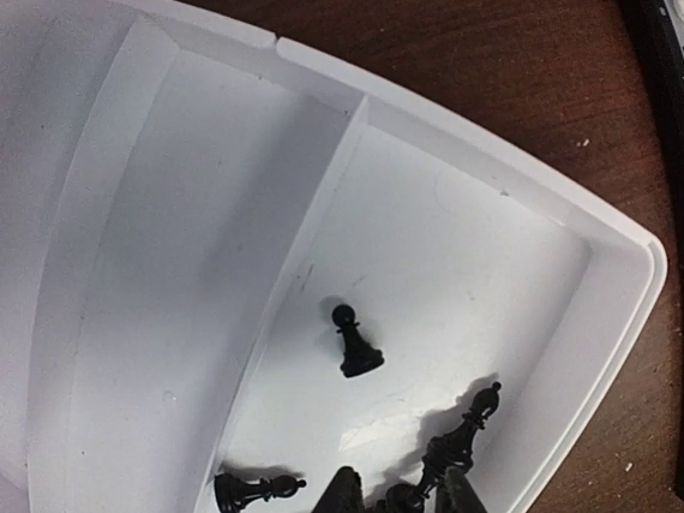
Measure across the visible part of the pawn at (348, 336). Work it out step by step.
Actual span ≈ 2.5 cm
Edges: (334, 307), (367, 372)
Apparent span = √((367 − 334)² + (372 − 307)²) = 73 px
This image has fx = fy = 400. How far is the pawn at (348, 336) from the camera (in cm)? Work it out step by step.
Distance from the camera = focal length × actual span / apparent span = 400 × 2.5 / 73 = 13.7 cm
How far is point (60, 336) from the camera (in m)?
0.123
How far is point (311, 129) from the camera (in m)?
0.132
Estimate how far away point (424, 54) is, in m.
0.133
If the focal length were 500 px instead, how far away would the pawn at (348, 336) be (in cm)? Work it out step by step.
Distance from the camera = focal length × actual span / apparent span = 500 × 2.5 / 73 = 17.1 cm
